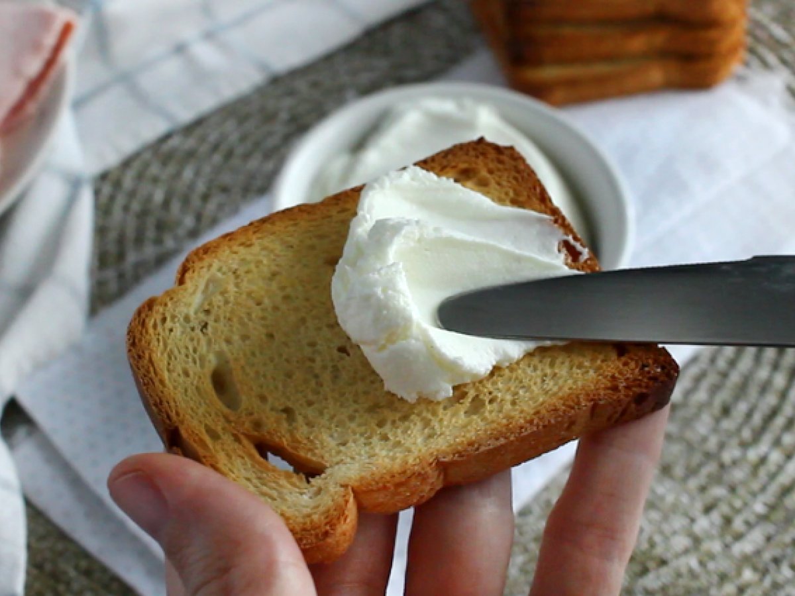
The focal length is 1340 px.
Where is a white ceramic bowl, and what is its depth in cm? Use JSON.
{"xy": [515, 111], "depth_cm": 38.9}
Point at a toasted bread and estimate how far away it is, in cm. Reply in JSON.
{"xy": [326, 390], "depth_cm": 30.1}
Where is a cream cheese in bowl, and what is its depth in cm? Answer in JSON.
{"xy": [434, 138], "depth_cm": 37.6}
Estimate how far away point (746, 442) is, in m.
0.37
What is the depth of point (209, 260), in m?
0.32
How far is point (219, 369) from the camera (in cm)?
30.5
